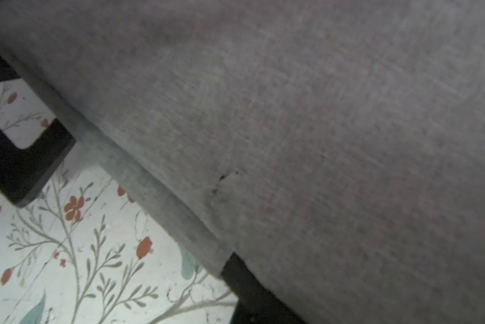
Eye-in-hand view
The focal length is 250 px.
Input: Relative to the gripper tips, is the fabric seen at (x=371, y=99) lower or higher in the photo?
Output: The fabric seen at (x=371, y=99) is higher in the photo.
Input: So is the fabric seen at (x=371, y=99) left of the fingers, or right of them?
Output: Hmm, right.
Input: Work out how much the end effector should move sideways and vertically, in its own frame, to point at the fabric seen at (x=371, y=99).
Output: It's 1.1 in right and 2.7 in up.
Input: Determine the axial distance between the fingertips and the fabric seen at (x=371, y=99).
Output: Estimated 0.3 in.
